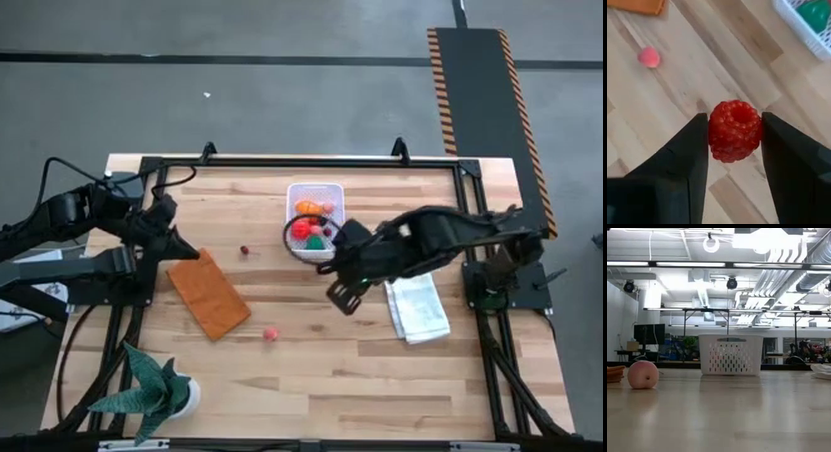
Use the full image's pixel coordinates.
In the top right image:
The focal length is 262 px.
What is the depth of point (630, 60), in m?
0.43
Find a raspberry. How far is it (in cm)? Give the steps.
Pixel: (733, 130)
Endpoints: (735, 100), (735, 161)
Apparent size = 161 - 100 = 61 px
Real size ≈ 2.4 cm
Depth = focal length * real size / apparent size = 262 * 2.4 / 61 = 10.3 cm
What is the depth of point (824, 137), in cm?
38.4
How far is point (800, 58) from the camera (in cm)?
39.8
